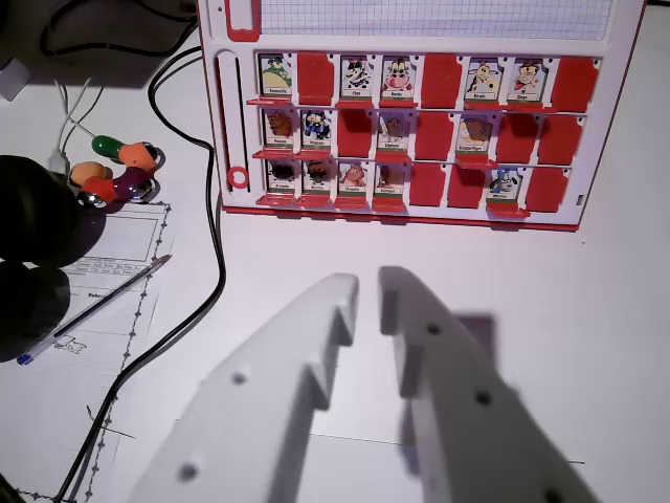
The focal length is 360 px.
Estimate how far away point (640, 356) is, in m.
0.269
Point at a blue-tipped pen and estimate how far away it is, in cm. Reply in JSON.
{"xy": [93, 308], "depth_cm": 30.8}
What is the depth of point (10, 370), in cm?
29.3
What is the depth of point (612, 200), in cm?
31.7
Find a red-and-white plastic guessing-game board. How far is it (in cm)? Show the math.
Pixel: (419, 115)
Edge pixels: (211, 114), (612, 114)
Size in the image = 612 - 211 = 401 px
Actual size: about 30.2 cm
Depth = focal length * actual size / size in the image = 360 * 30.2 / 401 = 27.1 cm
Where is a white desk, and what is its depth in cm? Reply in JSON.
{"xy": [586, 314], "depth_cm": 28.2}
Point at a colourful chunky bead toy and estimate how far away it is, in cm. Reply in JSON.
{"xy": [131, 182], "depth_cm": 33.0}
